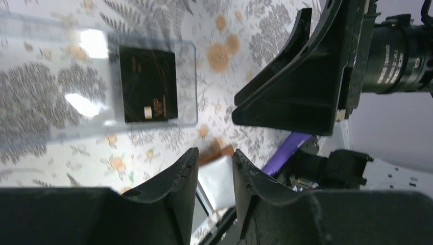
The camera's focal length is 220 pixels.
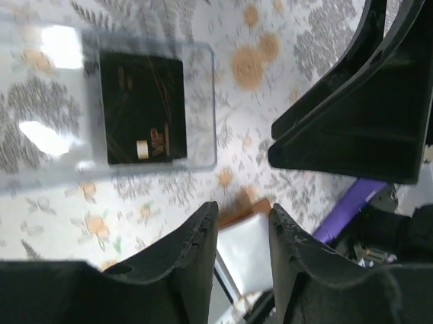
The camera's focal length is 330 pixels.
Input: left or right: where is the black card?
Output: left
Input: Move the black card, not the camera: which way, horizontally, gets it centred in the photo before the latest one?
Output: right
